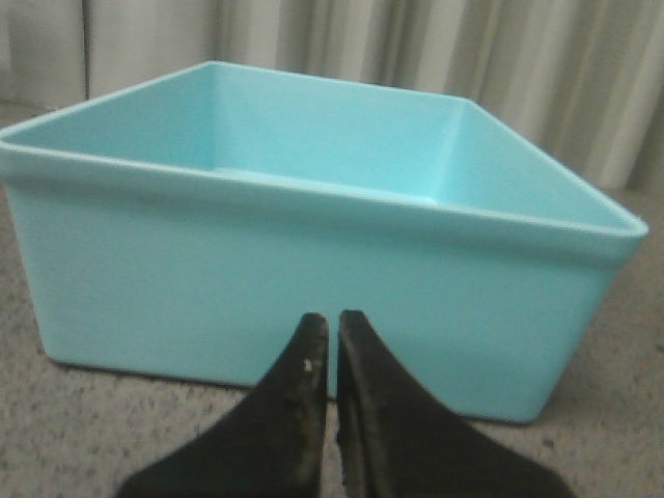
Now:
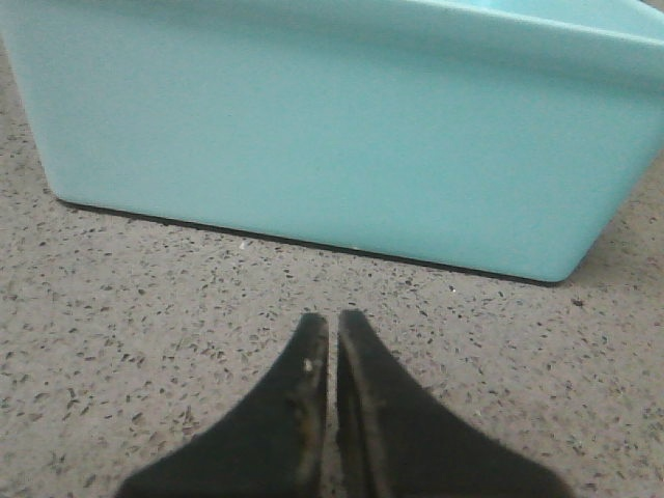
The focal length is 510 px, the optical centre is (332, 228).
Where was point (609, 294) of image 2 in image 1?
[578, 432]
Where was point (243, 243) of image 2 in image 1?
[225, 395]
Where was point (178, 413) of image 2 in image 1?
out of view
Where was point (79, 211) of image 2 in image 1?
[70, 371]
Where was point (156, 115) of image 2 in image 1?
[148, 285]
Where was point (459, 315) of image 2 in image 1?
hidden
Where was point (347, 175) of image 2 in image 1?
hidden
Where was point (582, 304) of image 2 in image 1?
[553, 444]
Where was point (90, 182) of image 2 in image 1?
[83, 344]
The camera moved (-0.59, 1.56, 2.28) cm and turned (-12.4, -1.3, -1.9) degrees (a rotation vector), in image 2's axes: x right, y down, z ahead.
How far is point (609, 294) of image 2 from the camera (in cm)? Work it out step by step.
Same point in image 1: (578, 432)
Lens distortion: small
Without the rotation = (578, 432) rotated by (12.4, 1.3, 1.9) degrees = (572, 322)
Disparity in x = 572 - 609 = -37 px
Pixels from centre = 572 - 332 = 240 px
Depth = (focal length · move right - pixels from centre · move ahead) / disparity = (510 · (-0.59) - 240 · 2.28) / (-37) = (-300.9 - 547.2) / (-37) = -848.1 / (-37) = 22.9 cm
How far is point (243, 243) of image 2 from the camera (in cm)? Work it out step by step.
Same point in image 1: (225, 395)
Lens distortion: small
Without the rotation = (225, 395) rotated by (12.4, 1.3, 1.9) degrees = (238, 276)
Disparity in y = 276 - 243 = 33 px
Pixels from centre = 276 - 228 = 48 px
Depth = (focal length · move down - pixels from centre · move ahead) / disparity = (510 · 1.56 - 48 · 2.28) / 33 = (795.6 - 109.44) / 33 = 686.16 / 33 = 20.8 cm
